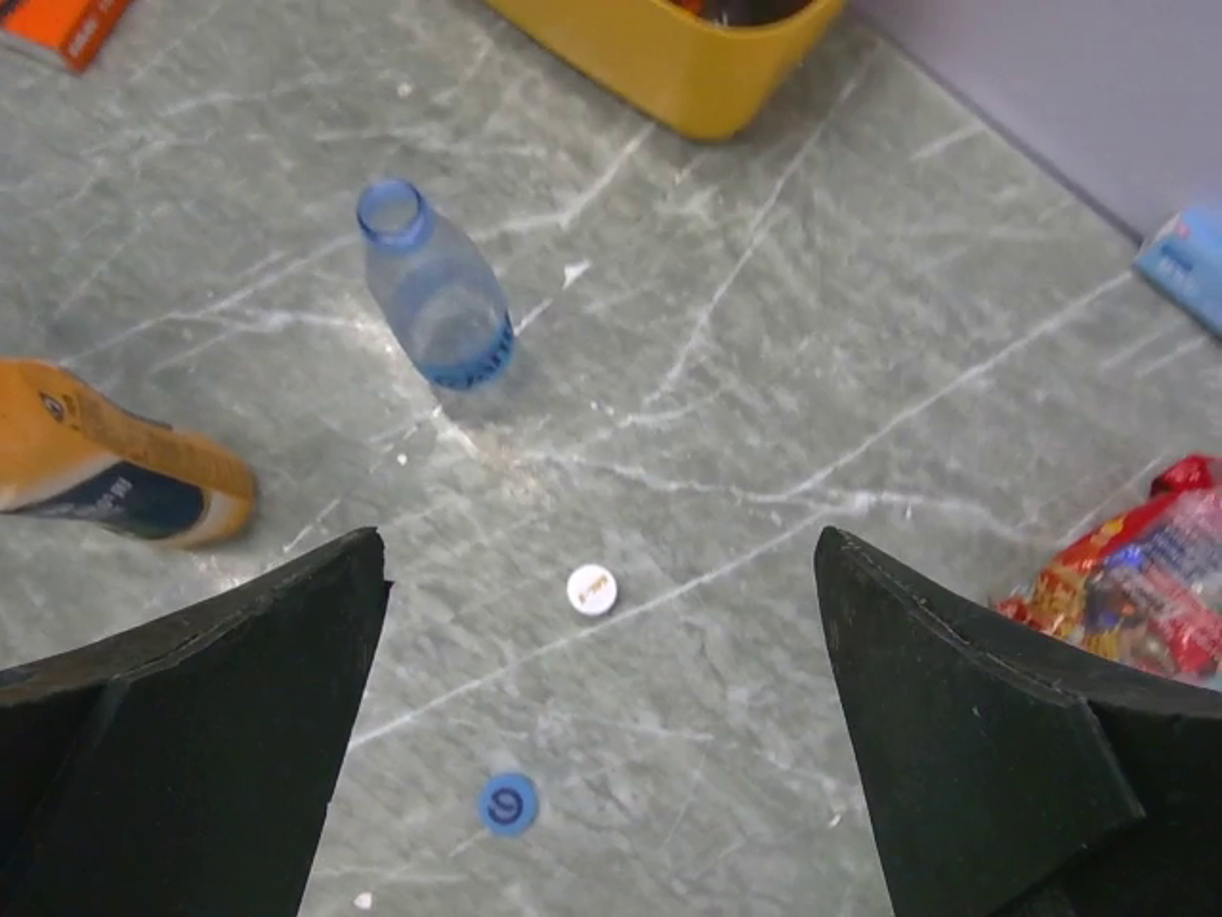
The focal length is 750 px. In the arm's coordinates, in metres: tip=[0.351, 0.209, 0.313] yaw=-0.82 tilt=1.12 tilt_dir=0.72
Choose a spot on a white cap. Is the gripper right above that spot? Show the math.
White cap: pixel (592, 583)
Going straight down, the gripper lands at: (595, 606)
Gap right in the picture ≈ -0.003 m
Gap up in the picture ≈ 0.013 m
Picture right, in the arm's axes = (cos(yaw), sin(yaw)) = (cos(-0.82), sin(-0.82)) = (0.682, -0.731)
Picture up, in the arm's axes = (-sin(yaw), cos(yaw)) = (0.731, 0.682)
Move = gap right × picture right + gap up × picture up = -0.003 × (0.682, -0.731) + 0.013 × (0.731, 0.682) = (0.007, 0.011) m
New position = tip + move = (0.351, 0.209) + (0.007, 0.011) = (0.358, 0.220) m
Distance to move = √(0.007² + 0.011²) = 0.013 m
Lined up (within 0.02 m)? 0.013 < 0.02, so yes
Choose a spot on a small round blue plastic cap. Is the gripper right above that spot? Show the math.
Small round blue plastic cap: pixel (506, 801)
Going straight down, the gripper lands at: (595, 606)
Gap right in the picture ≈ -0.049 m
Gap up in the picture ≈ -0.106 m
Picture right, in the arm's axes = (cos(yaw), sin(yaw)) = (cos(-0.82), sin(-0.82)) = (0.682, -0.731)
Picture up, in the arm's axes = (-sin(yaw), cos(yaw)) = (0.731, 0.682)
Move = gap right × picture right + gap up × picture up = -0.049 × (0.682, -0.731) + (-0.106) × (0.731, 0.682) = (-0.111, -0.036) m
New position = tip + move = (0.351, 0.209) + (-0.111, -0.036) = (0.240, 0.173) m
Distance to move = √((-0.111)² + (-0.036)²) = 0.117 m
Lined up (within 0.02 m)? 0.117 ≥ 0.02, so no
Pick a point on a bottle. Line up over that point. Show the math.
Bottle: pixel (434, 287)
Going straight down, the gripper lands at: (595, 606)
Gap right in the picture ≈ -0.078 m
Gap up in the picture ≈ 0.141 m
Picture right, in the arm's axes = (cos(yaw), sin(yaw)) = (cos(-0.82), sin(-0.82)) = (0.682, -0.731)
Picture up, in the arm's axes = (-sin(yaw), cos(yaw)) = (0.731, 0.682)
Move = gap right × picture right + gap up × picture up = -0.078 × (0.682, -0.731) + 0.141 × (0.731, 0.682) = (0.050, 0.153) m
New position = tip + move = (0.351, 0.209) + (0.050, 0.153) = (0.401, 0.362) m
Distance to move = √(0.050² + 0.153²) = 0.161 m
Already lined up (within 0.02 m)? 0.161 ≥ 0.02, so no
